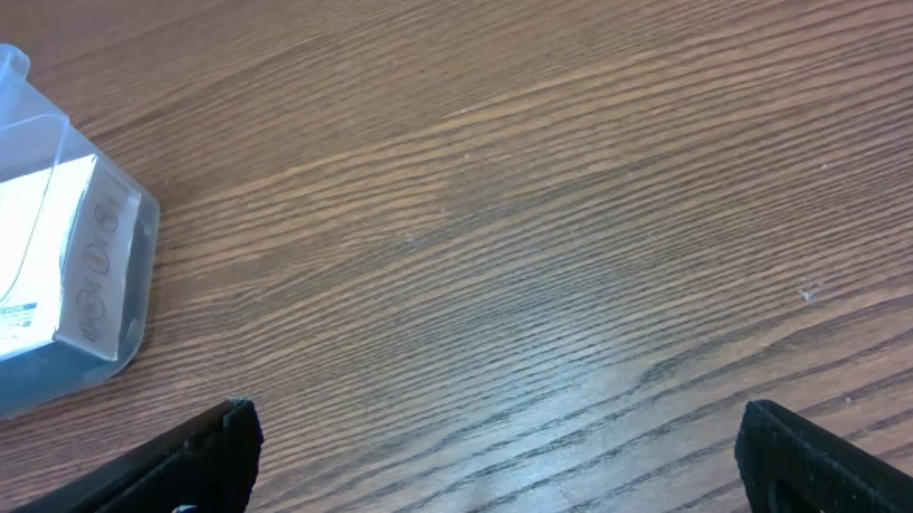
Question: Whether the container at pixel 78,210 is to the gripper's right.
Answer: No.

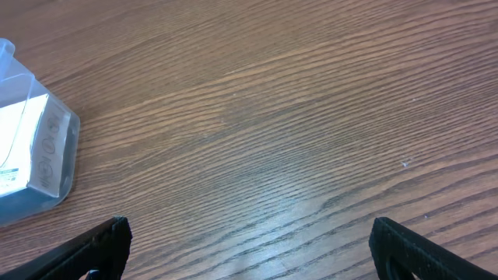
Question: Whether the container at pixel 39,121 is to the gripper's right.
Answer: No.

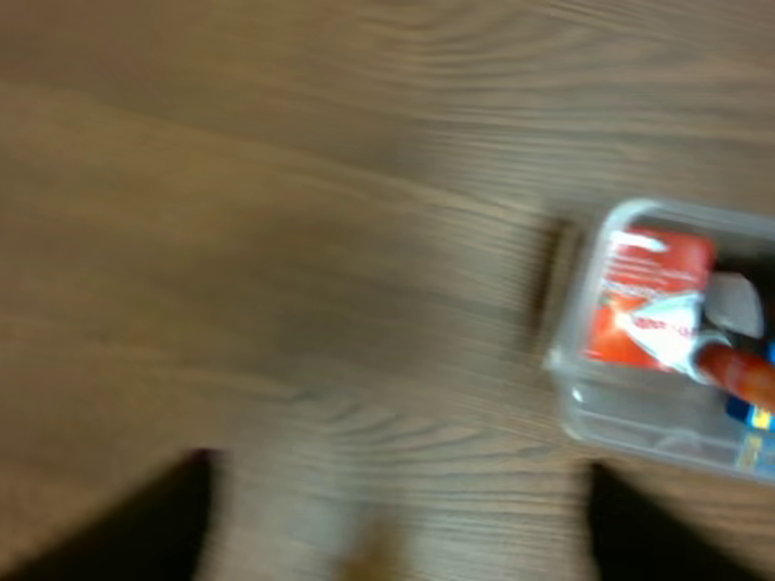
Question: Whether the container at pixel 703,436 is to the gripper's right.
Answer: Yes.

